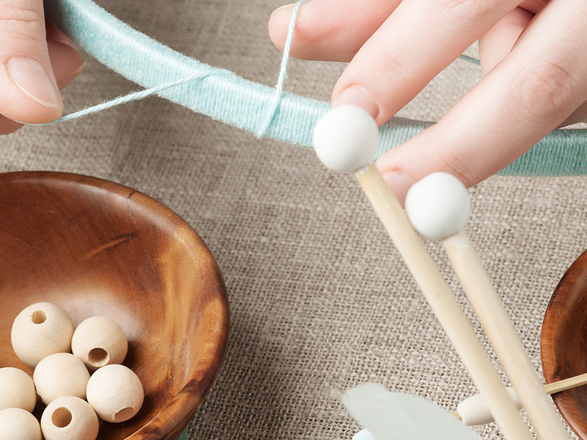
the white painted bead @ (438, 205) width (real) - 1.5 centimetres
